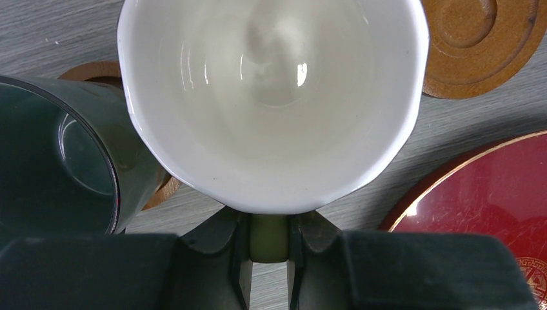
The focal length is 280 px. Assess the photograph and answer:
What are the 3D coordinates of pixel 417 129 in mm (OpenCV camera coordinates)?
(110, -21, 211)

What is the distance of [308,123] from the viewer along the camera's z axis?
9.6 centimetres

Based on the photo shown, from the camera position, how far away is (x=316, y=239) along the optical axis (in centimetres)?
7.5

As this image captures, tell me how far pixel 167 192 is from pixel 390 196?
0.174 m

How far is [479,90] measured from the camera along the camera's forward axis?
0.193 meters

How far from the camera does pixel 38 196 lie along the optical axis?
16.5 centimetres

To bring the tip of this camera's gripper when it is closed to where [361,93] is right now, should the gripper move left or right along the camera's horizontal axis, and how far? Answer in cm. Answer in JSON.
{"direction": "right", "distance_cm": 2.9}

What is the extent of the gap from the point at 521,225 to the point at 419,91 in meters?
0.236

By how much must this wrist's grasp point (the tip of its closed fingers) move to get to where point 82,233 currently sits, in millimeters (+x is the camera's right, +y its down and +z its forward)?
(-107, 26, 9)

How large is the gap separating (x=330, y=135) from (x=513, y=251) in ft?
0.827

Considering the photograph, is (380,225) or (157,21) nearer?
(157,21)

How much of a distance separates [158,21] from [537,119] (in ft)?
0.883

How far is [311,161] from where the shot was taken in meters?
0.084

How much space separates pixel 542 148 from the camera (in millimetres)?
212

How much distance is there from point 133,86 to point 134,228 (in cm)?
18.9

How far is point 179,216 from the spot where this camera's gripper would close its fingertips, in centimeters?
11.0

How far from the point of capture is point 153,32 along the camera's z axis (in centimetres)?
7.4

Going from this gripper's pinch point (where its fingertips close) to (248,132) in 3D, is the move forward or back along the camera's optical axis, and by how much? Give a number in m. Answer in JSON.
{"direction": "back", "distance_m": 0.053}

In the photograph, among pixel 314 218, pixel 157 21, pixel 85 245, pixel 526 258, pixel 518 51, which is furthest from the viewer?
pixel 526 258

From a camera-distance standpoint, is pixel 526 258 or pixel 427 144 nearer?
pixel 427 144

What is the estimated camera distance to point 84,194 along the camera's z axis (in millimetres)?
194

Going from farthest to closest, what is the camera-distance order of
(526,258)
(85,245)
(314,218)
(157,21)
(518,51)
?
(526,258) → (518,51) → (314,218) → (157,21) → (85,245)

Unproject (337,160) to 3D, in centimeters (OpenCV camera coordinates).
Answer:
(1.9, 0.1, 8.2)

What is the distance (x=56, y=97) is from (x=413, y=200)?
0.701 ft

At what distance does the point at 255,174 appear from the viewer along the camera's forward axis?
8.4 cm

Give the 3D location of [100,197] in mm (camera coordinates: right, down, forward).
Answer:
(-123, 29, 196)

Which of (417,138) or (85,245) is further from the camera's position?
(417,138)
